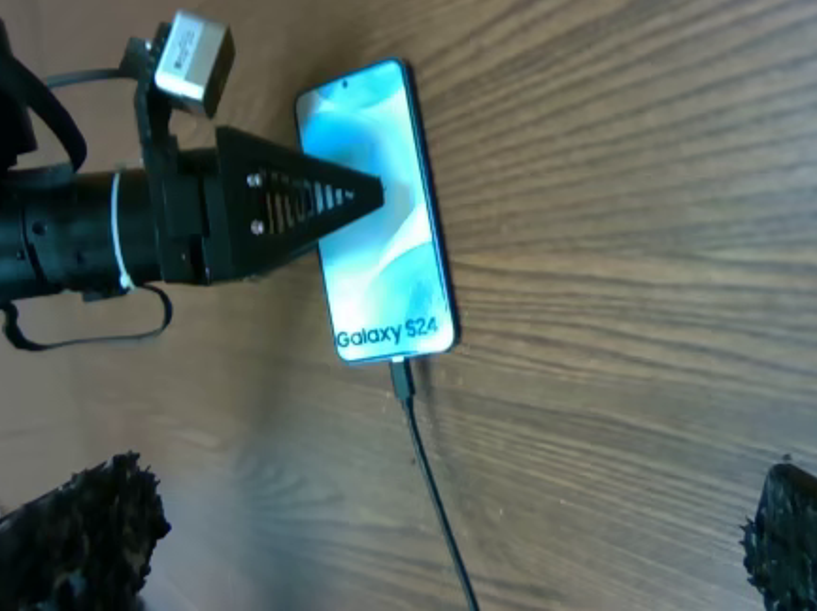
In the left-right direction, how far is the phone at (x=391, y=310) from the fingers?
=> Probably 4.2cm to the left.
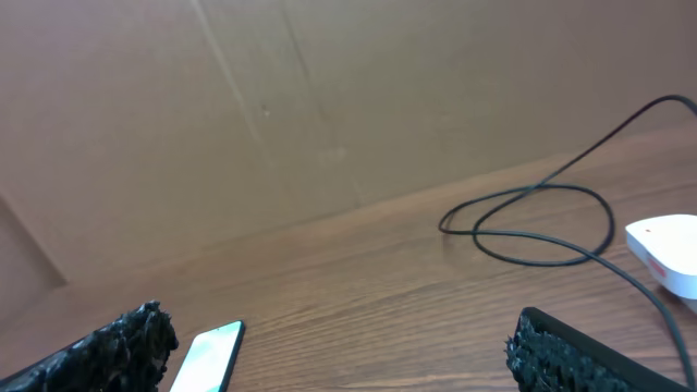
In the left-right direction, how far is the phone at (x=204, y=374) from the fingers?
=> Probably 16.5cm to the left.
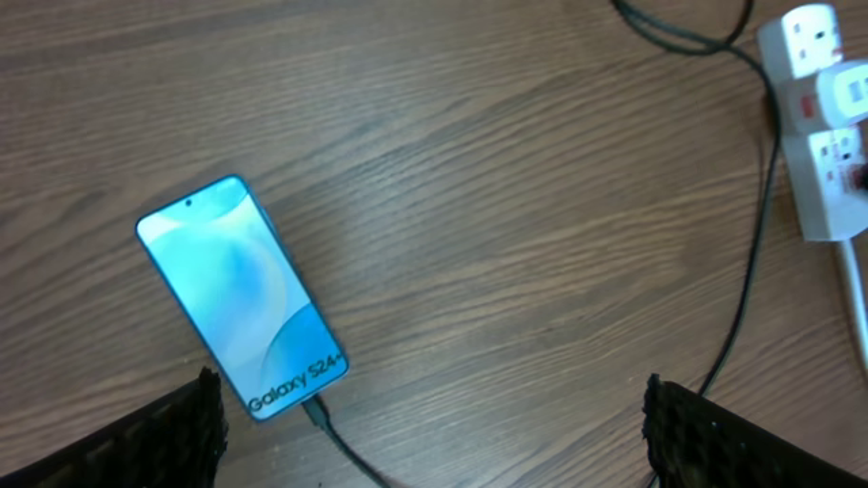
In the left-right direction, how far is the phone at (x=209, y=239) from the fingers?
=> Probably 14.7cm to the left.
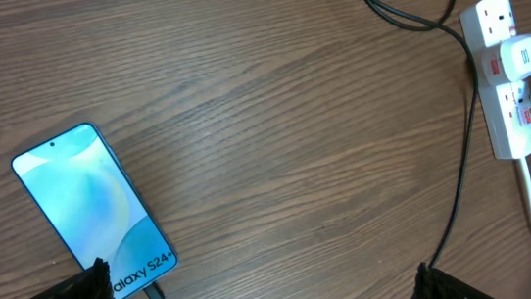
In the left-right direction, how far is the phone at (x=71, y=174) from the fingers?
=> Probably 17.0cm to the left.
